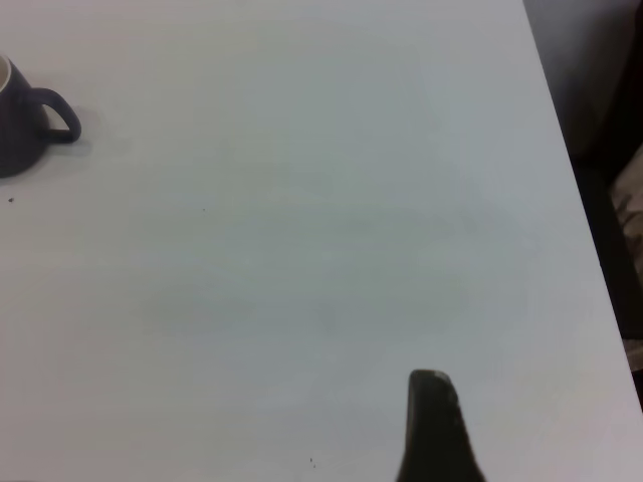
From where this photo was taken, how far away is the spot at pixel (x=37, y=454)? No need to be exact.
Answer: 44cm
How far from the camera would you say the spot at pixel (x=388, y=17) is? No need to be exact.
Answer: 68cm
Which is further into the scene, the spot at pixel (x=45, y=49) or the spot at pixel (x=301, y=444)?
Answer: the spot at pixel (x=45, y=49)
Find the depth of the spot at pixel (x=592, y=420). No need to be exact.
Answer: 46cm
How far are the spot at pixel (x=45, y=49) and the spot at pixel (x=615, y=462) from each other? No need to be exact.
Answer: 64cm
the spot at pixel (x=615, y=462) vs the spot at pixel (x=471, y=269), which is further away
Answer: the spot at pixel (x=471, y=269)
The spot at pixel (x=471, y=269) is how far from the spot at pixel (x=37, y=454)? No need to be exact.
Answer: 37cm
